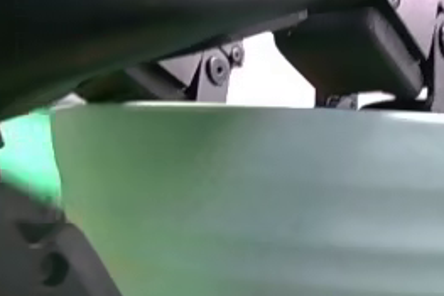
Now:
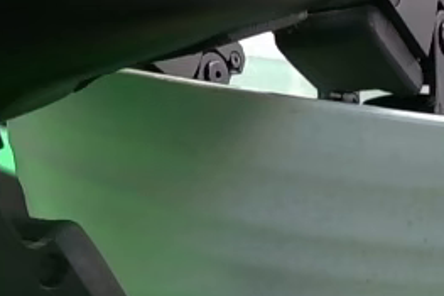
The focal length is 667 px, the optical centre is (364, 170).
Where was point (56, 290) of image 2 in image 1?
on the gripper
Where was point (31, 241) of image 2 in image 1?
on the gripper
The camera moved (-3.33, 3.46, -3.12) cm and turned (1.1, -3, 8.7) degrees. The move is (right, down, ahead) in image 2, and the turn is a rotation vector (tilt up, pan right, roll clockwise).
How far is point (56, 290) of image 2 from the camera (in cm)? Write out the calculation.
Match in image 1: it moves with the camera, so can't triangulate
Depth by eye ≈ 6.9 cm
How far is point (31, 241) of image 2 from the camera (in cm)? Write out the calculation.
Match in image 1: it moves with the camera, so can't triangulate
Depth by eye ≈ 6.8 cm
